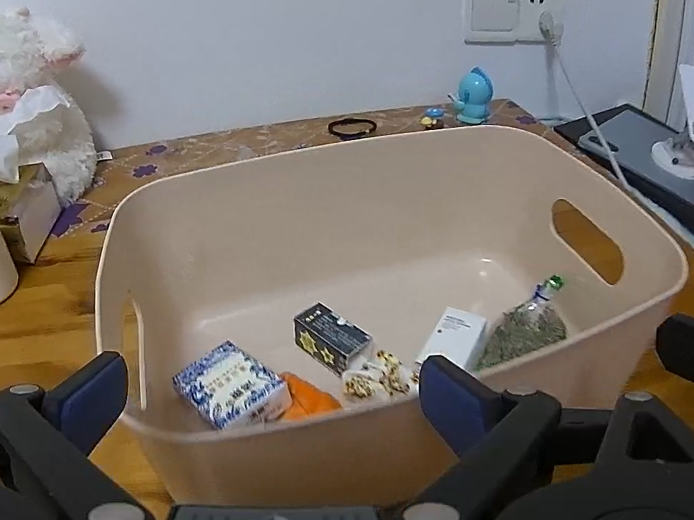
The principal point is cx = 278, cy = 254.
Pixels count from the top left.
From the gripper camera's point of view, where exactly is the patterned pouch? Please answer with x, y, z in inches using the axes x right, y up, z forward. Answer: (2.2, -3.5, 11.6)
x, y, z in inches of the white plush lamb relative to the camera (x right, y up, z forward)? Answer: (-10.5, 5.9, 19.8)
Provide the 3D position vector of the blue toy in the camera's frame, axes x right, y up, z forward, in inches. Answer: (9.8, 6.6, 24.7)
